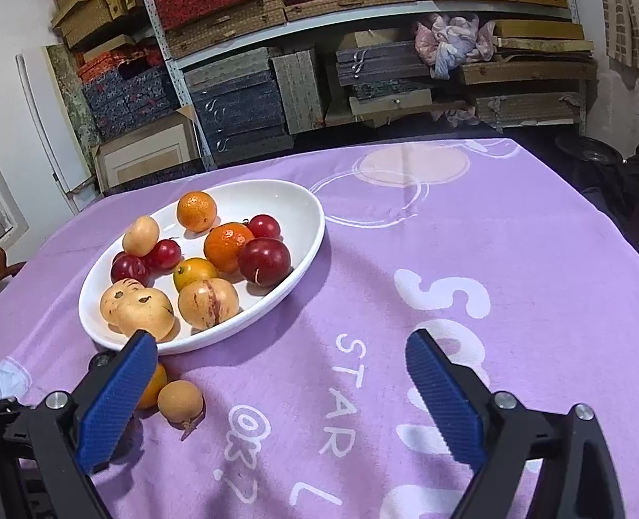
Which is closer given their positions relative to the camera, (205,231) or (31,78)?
(205,231)

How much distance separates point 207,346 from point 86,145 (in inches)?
68.12

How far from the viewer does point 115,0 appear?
0.934 meters

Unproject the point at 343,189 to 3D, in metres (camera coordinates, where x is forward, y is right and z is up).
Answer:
(0.394, 0.031, 0.087)

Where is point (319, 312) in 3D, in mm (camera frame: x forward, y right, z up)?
(237, 0, -40)

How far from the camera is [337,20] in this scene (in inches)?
39.80

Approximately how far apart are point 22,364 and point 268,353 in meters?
0.290

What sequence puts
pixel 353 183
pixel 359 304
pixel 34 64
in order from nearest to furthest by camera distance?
pixel 359 304 < pixel 353 183 < pixel 34 64

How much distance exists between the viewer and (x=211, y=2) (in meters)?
0.890

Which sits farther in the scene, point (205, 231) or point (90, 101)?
point (90, 101)

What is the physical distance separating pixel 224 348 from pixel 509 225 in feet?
0.897

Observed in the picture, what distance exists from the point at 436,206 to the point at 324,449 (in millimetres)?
259

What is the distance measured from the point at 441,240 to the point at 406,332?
10.8cm

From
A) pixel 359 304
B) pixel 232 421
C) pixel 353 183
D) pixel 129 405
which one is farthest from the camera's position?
pixel 353 183

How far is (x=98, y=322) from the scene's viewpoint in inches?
9.34

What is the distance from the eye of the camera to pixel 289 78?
1203mm

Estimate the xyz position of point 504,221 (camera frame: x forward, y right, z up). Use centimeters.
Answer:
(27.6, 18.3, 3.5)

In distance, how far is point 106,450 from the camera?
60 millimetres

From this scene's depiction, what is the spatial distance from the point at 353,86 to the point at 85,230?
111.5 centimetres

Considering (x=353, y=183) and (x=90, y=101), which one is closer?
(x=353, y=183)

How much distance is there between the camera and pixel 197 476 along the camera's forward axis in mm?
146

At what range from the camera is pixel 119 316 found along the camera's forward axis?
20.8 cm

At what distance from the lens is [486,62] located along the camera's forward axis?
0.952 metres
